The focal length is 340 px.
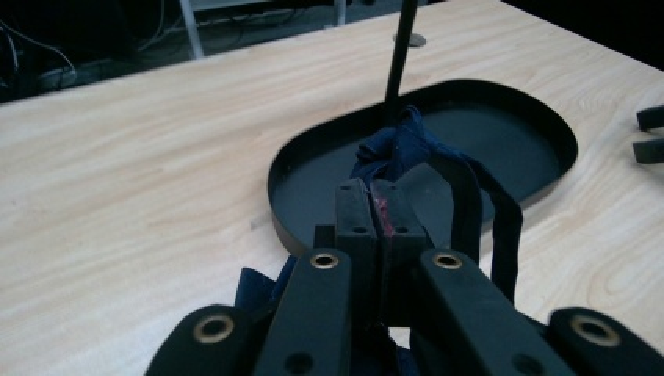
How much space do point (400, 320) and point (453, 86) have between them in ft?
1.116

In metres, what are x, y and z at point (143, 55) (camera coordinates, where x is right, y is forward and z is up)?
(-0.913, 1.630, 0.641)

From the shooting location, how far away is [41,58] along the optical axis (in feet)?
4.736

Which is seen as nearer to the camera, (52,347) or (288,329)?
(288,329)

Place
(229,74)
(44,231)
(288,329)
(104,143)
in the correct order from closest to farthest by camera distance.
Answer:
(288,329)
(44,231)
(104,143)
(229,74)

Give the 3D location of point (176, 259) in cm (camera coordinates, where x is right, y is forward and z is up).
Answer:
(-11.5, 25.0, -5.2)

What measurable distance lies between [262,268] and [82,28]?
62.39 inches

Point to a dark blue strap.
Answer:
(439, 166)

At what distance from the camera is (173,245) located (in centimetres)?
25.7

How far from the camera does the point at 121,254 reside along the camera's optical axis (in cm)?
25.0

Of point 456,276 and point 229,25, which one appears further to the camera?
point 229,25

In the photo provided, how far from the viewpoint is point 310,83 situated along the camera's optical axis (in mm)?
408

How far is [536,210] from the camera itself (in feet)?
0.962

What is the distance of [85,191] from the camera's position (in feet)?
0.939

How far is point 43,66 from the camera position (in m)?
1.446

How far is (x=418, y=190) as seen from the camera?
0.980ft

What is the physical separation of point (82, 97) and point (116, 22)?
1.139 m

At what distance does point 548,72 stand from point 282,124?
36.1 cm
